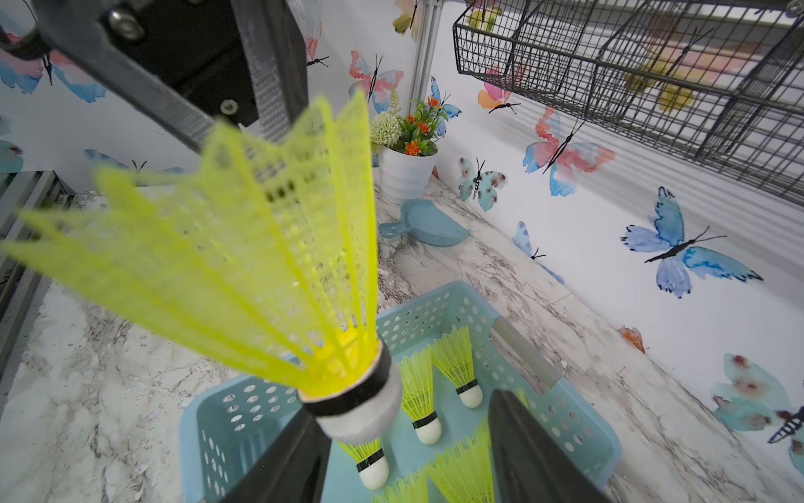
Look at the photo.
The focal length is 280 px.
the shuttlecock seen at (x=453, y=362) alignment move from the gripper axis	5.5cm right and 16.4cm down
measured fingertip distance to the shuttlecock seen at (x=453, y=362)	24.4cm
